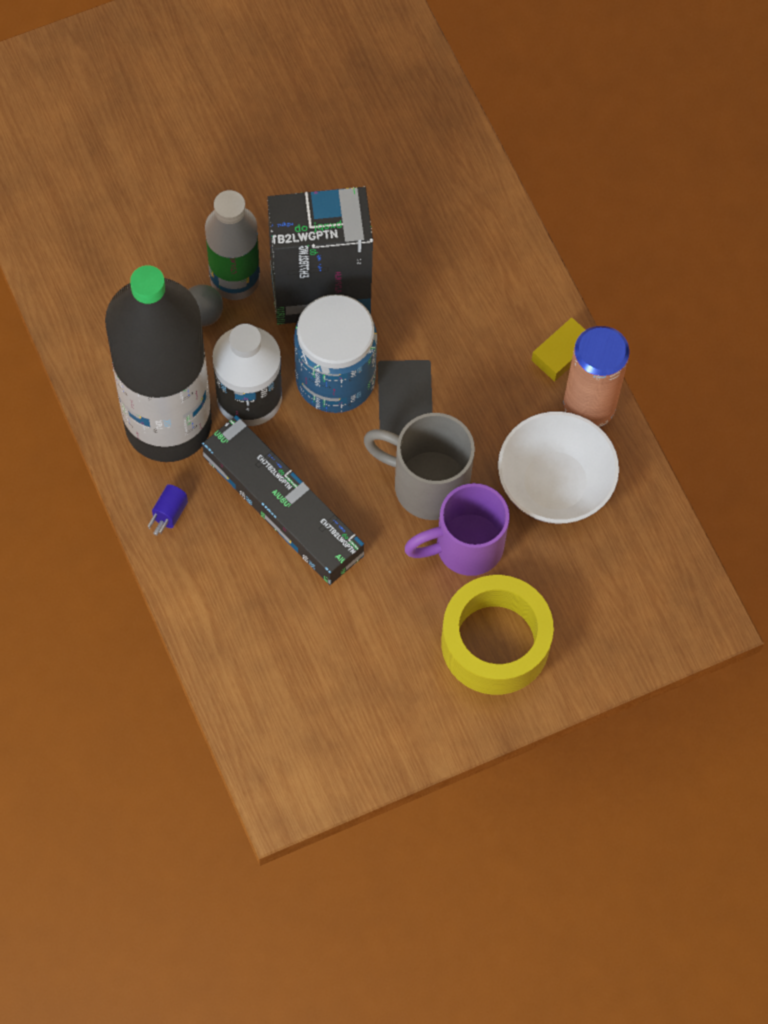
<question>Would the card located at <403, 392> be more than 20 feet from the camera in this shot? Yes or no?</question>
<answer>no</answer>
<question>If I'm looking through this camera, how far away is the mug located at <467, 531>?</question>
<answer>Relative to the camera, the mug located at <467, 531> sits at a depth of 8.3 feet.</answer>
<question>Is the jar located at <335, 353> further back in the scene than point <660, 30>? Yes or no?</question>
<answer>no</answer>
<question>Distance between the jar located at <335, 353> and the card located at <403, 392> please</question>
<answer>The vector from the jar located at <335, 353> to the card located at <403, 392> has a length of 0.4 feet.</answer>
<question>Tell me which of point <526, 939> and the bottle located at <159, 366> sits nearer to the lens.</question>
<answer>Looking at point <526, 939> and the bottle located at <159, 366>, what sits nearer the lens is the bottle located at <159, 366>.</answer>
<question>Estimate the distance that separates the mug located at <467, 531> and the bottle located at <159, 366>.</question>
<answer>The actual distance between the mug located at <467, 531> and the bottle located at <159, 366> is close to 1.2 feet.</answer>
